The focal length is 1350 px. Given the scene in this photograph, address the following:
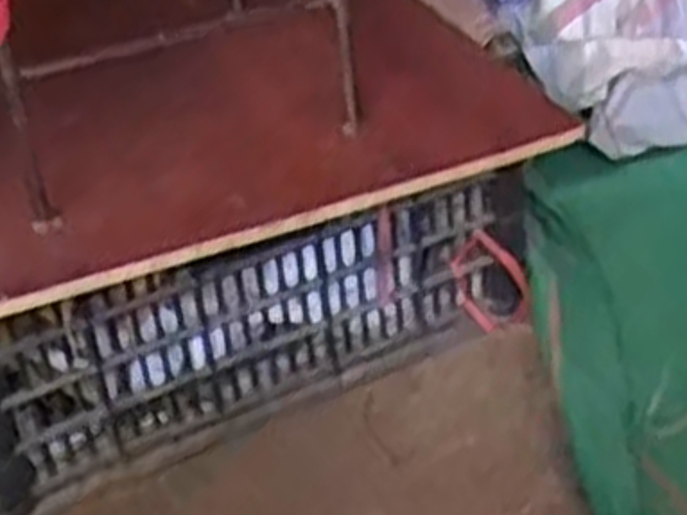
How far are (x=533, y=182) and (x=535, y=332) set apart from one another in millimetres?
224

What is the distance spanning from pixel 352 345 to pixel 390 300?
51 mm

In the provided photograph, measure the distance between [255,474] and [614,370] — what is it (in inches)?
12.65

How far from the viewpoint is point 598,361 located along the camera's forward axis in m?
1.174

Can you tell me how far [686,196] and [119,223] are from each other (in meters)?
0.727

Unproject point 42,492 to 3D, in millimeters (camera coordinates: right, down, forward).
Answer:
(-233, 182, 1089)

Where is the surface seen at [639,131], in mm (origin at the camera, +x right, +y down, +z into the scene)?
(319, -135, 1433)

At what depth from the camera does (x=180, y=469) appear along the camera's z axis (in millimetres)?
1116

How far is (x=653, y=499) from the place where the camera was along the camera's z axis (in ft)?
3.347

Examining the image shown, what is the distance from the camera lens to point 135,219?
2.893ft

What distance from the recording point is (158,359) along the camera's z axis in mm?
1097

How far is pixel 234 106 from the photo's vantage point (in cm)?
106.3

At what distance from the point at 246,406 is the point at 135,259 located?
12.61 inches

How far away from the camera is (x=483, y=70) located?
1.044 meters

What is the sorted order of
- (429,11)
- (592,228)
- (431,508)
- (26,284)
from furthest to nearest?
(592,228) → (429,11) → (431,508) → (26,284)

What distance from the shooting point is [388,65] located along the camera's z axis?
3.475 feet

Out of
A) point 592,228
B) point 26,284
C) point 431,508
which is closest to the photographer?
point 26,284

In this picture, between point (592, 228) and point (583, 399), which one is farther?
point (592, 228)

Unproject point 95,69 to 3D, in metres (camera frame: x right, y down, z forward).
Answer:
(-0.203, -0.155, 1.121)

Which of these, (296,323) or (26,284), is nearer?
(26,284)

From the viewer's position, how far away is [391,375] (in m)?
1.205

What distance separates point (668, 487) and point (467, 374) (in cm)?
22.7

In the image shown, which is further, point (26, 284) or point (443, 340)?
point (443, 340)
